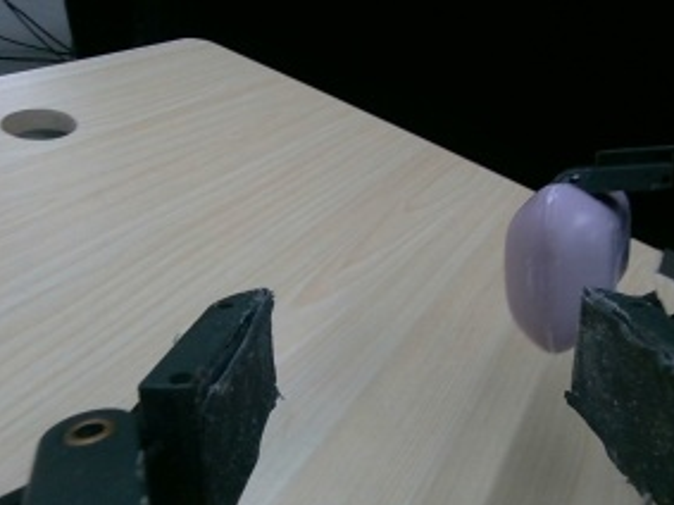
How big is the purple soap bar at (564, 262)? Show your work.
True size ≈ 4.9 cm
Edges: (548, 351), (578, 189)
Size in pixels = √((578 − 548)² + (351 − 189)²) = 165 px
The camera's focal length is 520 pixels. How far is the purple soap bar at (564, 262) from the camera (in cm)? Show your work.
Distance from the camera = focal length × true size / size in pixels = 520 × 4.9 / 165 = 15.4 cm
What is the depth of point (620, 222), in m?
0.165
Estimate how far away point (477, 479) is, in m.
0.254
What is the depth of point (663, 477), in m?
0.074
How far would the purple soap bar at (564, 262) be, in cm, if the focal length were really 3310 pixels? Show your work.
Distance from the camera = focal length × true size / size in pixels = 3310 × 4.9 / 165 = 98.3 cm
